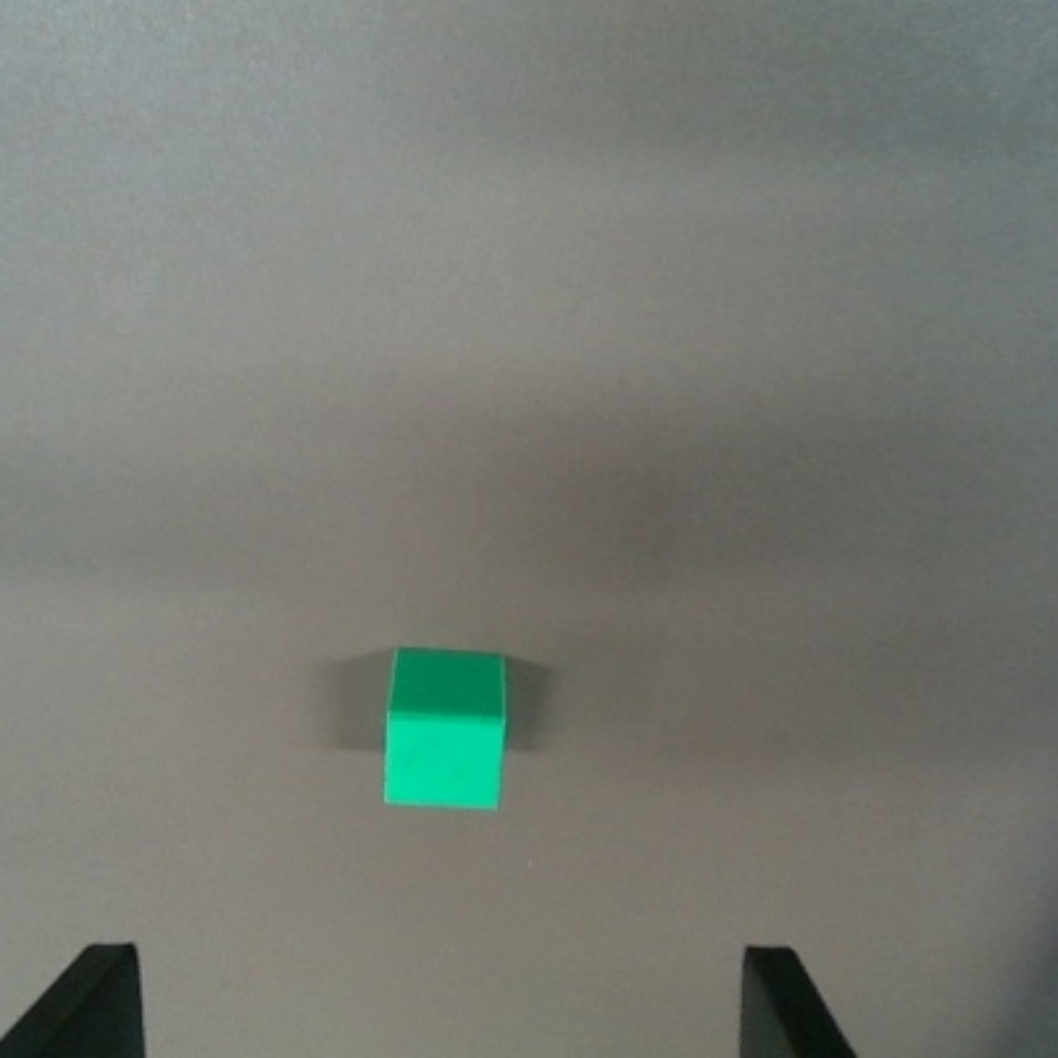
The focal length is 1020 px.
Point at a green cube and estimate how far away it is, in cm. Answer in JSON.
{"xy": [443, 735], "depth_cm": 28.6}
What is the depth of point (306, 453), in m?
0.277
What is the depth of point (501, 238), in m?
0.247
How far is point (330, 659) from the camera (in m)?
0.313
